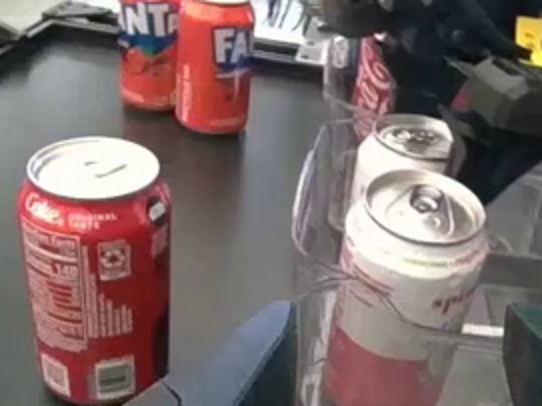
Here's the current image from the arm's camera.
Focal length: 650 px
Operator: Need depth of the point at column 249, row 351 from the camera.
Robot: 0.085 metres
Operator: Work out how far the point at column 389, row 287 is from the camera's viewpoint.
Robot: 0.274 metres
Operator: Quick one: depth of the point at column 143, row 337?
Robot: 0.321 metres
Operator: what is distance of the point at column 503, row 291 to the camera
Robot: 0.436 metres
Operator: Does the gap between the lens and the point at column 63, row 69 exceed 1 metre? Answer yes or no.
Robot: no
